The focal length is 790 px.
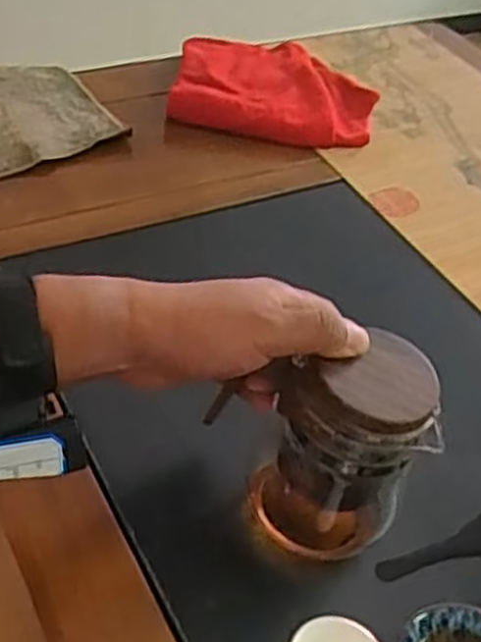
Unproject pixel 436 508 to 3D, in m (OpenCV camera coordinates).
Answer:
(0.133, 0.128, 0.548)

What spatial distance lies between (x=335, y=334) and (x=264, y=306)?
0.138 ft

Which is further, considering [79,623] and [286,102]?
[286,102]

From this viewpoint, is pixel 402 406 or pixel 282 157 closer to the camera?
pixel 402 406

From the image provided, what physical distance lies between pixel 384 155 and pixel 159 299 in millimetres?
490

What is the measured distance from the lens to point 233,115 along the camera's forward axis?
2.667ft

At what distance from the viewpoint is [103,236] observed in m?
0.69

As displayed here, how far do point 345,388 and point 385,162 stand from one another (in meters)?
0.45

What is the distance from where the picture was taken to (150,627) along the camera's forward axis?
17.25 inches

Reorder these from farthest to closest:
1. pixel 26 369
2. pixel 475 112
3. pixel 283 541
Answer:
pixel 475 112 → pixel 283 541 → pixel 26 369

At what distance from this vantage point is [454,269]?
70.8cm

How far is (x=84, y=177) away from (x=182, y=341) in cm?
38.0

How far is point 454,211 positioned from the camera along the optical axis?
77.7 cm

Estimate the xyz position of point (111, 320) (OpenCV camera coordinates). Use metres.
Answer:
(-0.065, 0.000, 0.391)

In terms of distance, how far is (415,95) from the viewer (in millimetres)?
923

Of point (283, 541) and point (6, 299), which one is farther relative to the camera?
point (283, 541)

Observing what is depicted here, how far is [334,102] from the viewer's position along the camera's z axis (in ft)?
2.77

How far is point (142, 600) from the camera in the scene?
45.0 centimetres

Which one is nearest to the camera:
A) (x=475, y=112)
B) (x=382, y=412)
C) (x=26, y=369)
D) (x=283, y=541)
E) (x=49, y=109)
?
(x=26, y=369)

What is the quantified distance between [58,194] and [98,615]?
0.40 m

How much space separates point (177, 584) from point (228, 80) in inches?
22.66

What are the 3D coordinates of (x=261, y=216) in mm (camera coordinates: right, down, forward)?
(19, -98, 737)

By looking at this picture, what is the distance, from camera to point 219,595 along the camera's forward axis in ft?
1.56
